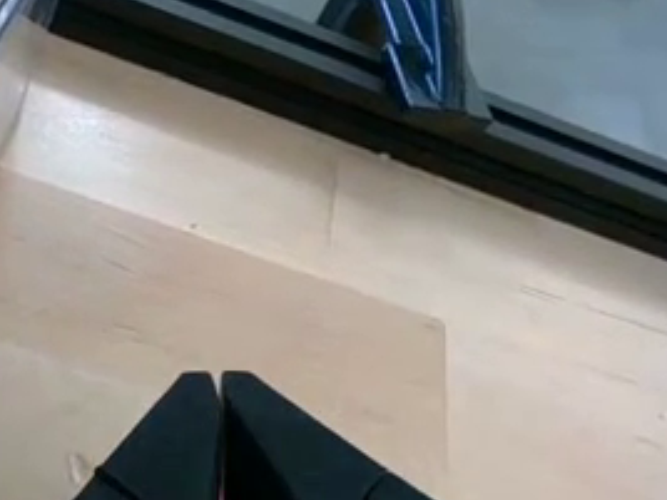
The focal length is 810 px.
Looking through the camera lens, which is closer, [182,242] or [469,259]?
[182,242]

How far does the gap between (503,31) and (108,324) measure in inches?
78.84

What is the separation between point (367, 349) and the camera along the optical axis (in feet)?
0.640

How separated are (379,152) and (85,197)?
0.294 feet

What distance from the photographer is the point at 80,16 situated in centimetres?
21.1

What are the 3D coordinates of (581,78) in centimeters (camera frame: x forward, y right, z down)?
(205.5, 55.8, -39.8)

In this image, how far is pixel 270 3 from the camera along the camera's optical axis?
5.756 feet

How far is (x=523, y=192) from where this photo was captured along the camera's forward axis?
24.9cm

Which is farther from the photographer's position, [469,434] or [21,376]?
[469,434]

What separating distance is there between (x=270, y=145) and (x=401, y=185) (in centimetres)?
3.9

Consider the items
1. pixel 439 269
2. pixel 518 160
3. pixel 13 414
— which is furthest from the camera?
pixel 518 160

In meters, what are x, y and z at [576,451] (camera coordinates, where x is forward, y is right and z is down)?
(0.204, 0.055, 0.048)

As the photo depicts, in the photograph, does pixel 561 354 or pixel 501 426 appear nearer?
pixel 501 426

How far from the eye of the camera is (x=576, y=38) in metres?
2.160

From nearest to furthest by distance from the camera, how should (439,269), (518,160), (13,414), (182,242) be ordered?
(13,414) < (182,242) < (439,269) < (518,160)

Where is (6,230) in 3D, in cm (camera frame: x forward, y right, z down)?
(17.0, -7.2, -0.5)

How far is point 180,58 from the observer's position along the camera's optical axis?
219mm

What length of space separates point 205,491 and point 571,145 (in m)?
0.203

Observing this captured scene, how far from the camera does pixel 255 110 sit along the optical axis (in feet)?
0.748

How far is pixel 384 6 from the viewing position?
239 millimetres

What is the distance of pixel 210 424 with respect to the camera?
0.282 ft

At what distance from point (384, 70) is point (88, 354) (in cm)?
11.8

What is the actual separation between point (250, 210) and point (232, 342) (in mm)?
40
